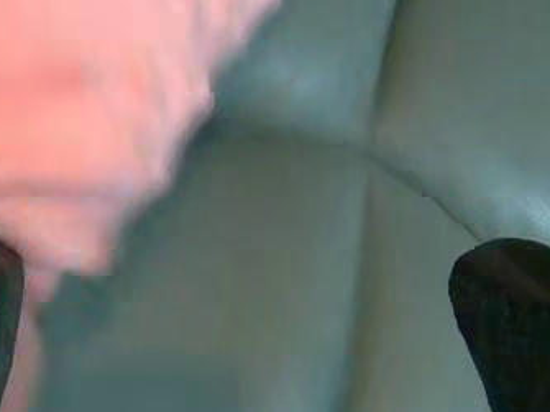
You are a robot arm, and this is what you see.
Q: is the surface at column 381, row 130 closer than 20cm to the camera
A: no
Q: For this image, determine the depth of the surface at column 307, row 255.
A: 22.1cm
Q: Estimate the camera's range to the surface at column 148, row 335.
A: 18.3cm
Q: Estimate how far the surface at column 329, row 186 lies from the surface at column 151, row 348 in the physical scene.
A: 9.1cm
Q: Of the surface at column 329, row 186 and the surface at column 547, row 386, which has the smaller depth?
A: the surface at column 547, row 386
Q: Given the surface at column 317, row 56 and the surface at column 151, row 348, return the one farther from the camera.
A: the surface at column 317, row 56
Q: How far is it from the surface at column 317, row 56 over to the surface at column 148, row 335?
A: 12.5cm
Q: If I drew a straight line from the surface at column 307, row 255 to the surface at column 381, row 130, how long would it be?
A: 6.9cm
